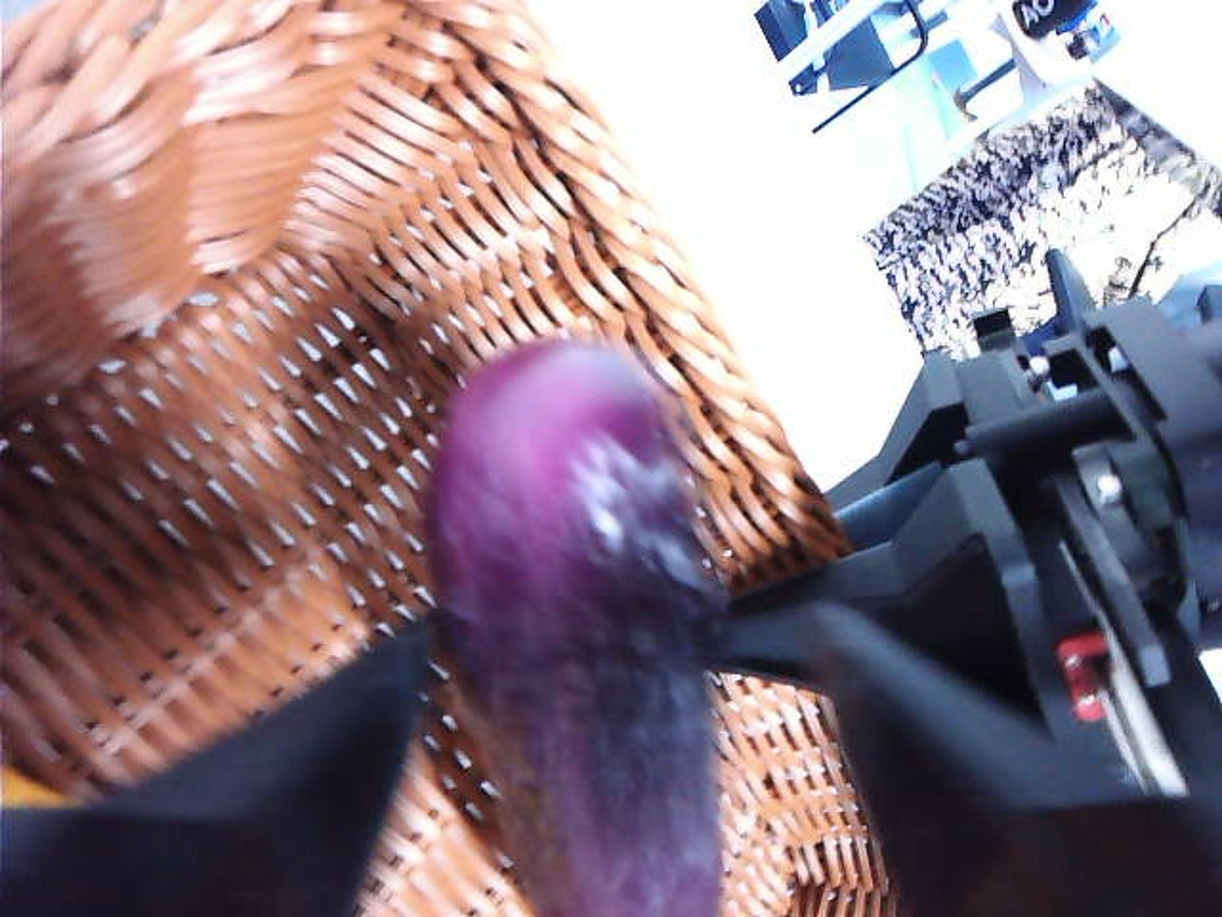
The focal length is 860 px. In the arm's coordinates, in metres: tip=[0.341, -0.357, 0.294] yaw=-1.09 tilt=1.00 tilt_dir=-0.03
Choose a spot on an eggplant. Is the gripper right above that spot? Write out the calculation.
Eggplant: at (575, 709)
Where the gripper would land: (624, 634)
Error right in the image ≈ -0.007 m
Error up in the image ≈ -0.012 m
Image right, in the arm's axes = (cos(yaw), sin(yaw)) = (cos(-1.09), sin(-1.09)) = (0.462, -0.887)
Image up, in the arm's axes = (-sin(yaw), cos(yaw)) = (0.887, 0.462)
Move = error right · image right + error up · image up = -0.007 · (0.462, -0.887) + (-0.012) · (0.887, 0.462) = (-0.014, 0.001) m
Target = tip + move = (0.341, -0.357) + (-0.014, 0.001) = (0.327, -0.356) m
Distance to move = √((-0.014)² + 0.001²) = 0.014 m
Lined up (within 0.02 m)? 0.014 < 0.02, so yes
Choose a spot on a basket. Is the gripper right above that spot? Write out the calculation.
Basket: at (251, 461)
Where the gripper would land: (624, 634)
Error right in the image ≈ -0.036 m
Error up in the image ≈ 0.061 m
Image right, in the arm's axes = (cos(yaw), sin(yaw)) = (cos(-1.09), sin(-1.09)) = (0.462, -0.887)
Image up, in the arm's axes = (-sin(yaw), cos(yaw)) = (0.887, 0.462)
Move = error right · image right + error up · image up = -0.036 · (0.462, -0.887) + 0.061 · (0.887, 0.462) = (0.037, 0.060) m
Target = tip + move = (0.341, -0.357) + (0.037, 0.060) = (0.378, -0.297) m
Distance to move = √(0.037² + 0.060²) = 0.070 m
Lined up (within 0.02 m)? 0.070 ≥ 0.02, so no
